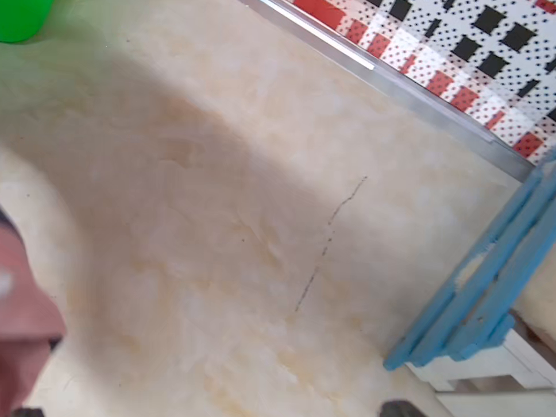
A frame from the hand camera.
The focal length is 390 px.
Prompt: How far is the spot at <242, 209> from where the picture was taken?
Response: 36 cm

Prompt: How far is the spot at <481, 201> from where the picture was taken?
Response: 43 cm

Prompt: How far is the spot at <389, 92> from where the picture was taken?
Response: 47 cm

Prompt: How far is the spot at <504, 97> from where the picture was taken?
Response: 46 cm

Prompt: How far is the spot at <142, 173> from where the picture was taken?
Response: 35 cm

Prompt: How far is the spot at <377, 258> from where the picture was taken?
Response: 37 cm

